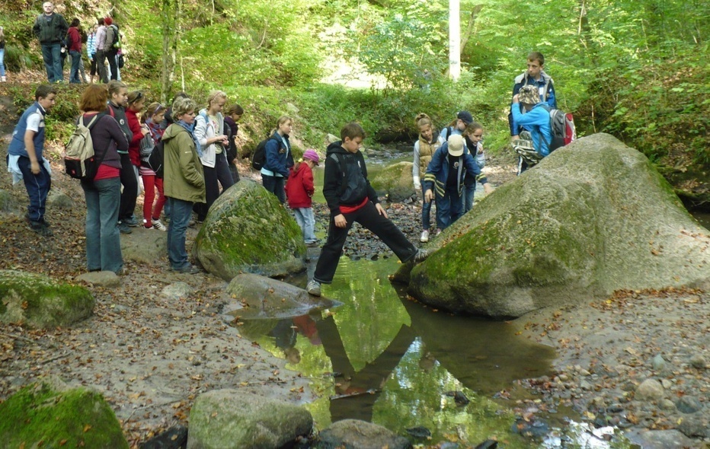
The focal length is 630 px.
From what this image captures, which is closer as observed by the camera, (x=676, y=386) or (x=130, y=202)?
(x=676, y=386)

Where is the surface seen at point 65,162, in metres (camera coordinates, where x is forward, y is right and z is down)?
(7.21, -3.32, -0.71)

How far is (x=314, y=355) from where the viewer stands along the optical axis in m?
6.31

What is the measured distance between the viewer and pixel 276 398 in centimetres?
514

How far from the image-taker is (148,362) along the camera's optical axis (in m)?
5.53

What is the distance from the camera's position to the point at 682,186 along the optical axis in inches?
434

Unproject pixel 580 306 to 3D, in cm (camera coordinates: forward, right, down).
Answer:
(677, 243, 88)

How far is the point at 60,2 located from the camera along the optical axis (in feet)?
62.6

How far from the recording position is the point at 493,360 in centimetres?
595

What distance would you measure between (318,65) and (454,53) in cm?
646

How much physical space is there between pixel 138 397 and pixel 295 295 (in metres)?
3.18

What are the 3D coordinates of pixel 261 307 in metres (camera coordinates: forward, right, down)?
(7.58, -1.13, 1.00)

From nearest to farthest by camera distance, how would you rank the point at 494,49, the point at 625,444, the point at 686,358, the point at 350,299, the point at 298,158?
1. the point at 625,444
2. the point at 686,358
3. the point at 350,299
4. the point at 298,158
5. the point at 494,49

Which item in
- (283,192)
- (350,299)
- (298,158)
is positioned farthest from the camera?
(298,158)

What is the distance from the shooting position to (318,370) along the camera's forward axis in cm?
592

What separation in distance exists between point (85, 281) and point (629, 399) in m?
5.91

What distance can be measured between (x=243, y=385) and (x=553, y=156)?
509 cm

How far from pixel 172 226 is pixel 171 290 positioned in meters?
1.05

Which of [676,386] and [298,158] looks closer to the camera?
[676,386]

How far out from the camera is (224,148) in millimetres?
10438

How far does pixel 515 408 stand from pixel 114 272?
524 centimetres

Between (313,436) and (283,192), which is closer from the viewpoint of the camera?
(313,436)

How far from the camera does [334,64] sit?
31922mm
